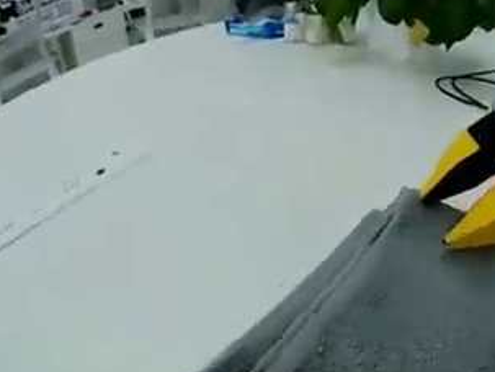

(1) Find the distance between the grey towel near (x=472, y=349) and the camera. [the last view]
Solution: approx. 11.4 centimetres
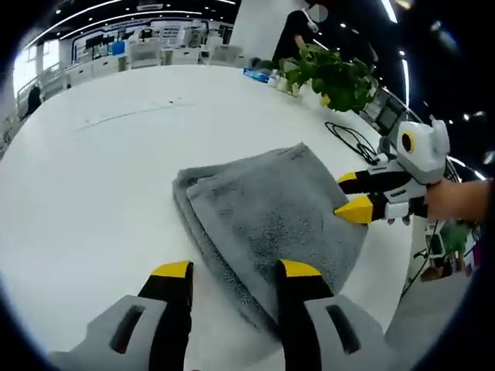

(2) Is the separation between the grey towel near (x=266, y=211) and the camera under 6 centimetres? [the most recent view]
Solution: no
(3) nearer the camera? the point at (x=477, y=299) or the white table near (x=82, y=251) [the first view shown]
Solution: the point at (x=477, y=299)
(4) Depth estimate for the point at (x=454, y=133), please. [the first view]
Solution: approx. 34.6 centimetres
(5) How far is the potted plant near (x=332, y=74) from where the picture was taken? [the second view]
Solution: approx. 39.6 centimetres
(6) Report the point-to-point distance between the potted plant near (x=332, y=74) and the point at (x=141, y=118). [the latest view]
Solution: approx. 57.7 centimetres
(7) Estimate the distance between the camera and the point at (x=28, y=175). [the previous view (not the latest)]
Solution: approx. 36.4 centimetres
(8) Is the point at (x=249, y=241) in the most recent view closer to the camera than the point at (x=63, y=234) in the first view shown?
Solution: yes
